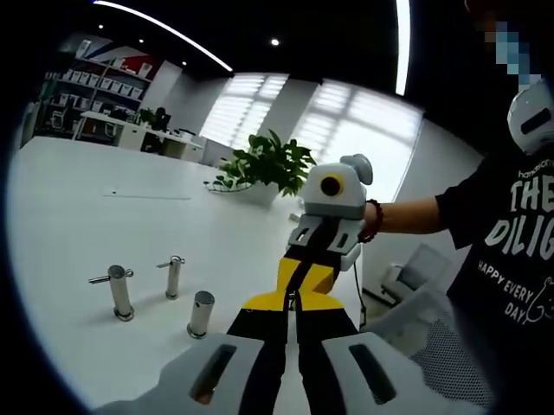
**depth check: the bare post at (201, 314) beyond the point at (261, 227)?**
nope

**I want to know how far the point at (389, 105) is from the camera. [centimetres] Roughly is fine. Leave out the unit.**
210

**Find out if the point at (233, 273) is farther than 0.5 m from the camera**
nope

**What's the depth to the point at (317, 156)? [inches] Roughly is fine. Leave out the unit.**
100

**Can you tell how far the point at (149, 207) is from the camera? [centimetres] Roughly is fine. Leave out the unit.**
34

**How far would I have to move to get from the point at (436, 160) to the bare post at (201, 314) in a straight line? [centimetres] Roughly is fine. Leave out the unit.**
283

